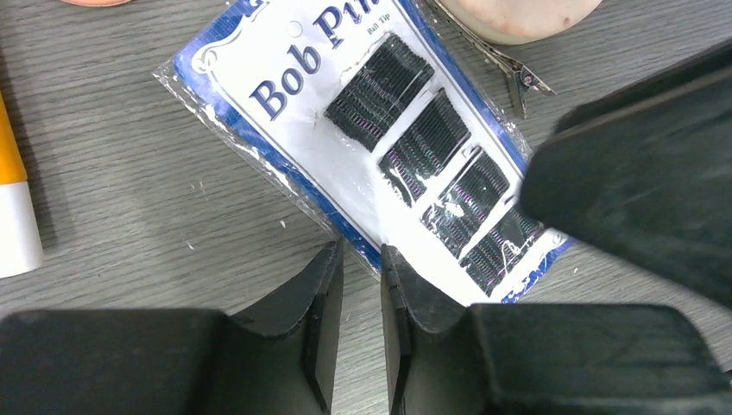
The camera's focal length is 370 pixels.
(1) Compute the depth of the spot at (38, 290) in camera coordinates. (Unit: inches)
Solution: 5.1 in or so.
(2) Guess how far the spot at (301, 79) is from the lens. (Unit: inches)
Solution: 5.2 in.
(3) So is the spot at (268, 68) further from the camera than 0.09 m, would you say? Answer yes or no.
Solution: Yes.
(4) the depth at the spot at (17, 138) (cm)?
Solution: Looks like 11.7 cm.
